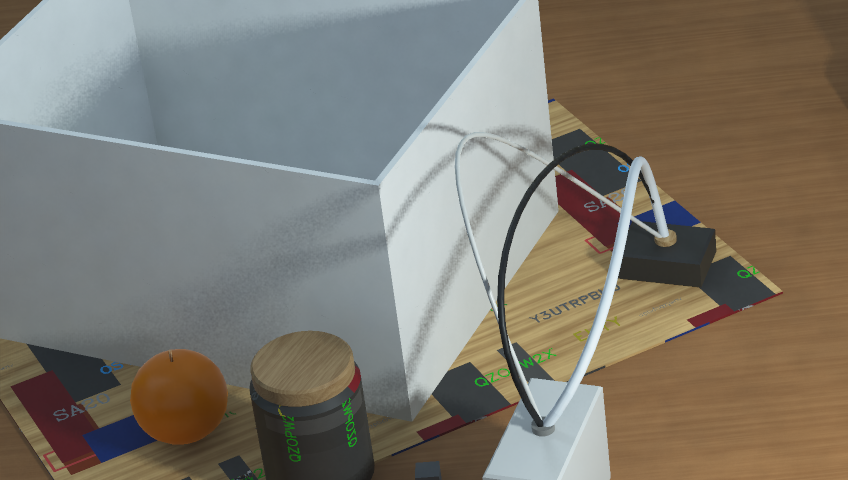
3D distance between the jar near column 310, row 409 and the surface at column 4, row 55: 45 cm
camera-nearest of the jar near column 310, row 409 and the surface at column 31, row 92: the jar near column 310, row 409
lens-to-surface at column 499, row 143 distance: 210 cm
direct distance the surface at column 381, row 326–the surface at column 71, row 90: 42 cm
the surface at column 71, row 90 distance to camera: 225 cm
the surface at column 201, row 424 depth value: 200 cm
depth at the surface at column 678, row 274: 213 cm
